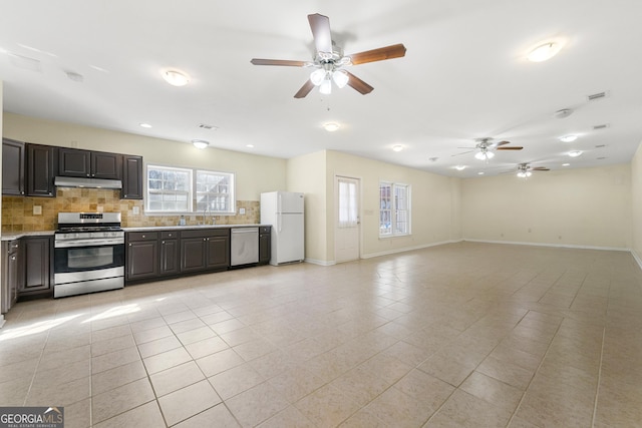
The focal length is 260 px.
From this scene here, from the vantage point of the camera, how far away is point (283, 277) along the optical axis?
4.95m

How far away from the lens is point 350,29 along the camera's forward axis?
2146mm

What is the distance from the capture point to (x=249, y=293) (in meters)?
3.95

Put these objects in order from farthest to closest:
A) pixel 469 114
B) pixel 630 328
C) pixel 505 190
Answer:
pixel 505 190
pixel 469 114
pixel 630 328

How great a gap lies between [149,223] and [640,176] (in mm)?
10040

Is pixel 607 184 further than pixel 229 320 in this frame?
Yes

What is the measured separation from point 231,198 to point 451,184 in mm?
8828

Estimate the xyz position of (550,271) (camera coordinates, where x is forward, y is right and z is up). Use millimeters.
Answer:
(5320, 4648, -1159)

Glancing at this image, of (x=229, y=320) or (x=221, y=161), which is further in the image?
(x=221, y=161)

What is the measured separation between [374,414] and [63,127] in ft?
19.2

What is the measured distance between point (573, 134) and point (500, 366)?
521 cm

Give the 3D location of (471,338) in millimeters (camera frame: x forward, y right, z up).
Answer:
(2498, 1437, -1184)

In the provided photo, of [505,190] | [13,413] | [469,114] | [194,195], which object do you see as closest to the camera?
[13,413]

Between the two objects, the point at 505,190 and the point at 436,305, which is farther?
the point at 505,190

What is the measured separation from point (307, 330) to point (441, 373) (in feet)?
4.17

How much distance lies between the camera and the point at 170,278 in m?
4.84

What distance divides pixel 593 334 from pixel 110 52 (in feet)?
17.6

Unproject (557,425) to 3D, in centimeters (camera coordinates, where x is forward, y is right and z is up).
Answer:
(147, 132, -118)

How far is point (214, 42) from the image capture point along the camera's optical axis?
232 cm

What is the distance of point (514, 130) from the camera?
188 inches

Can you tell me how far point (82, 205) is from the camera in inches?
172

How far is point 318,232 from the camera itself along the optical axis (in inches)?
248

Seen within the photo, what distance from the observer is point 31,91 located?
3213mm
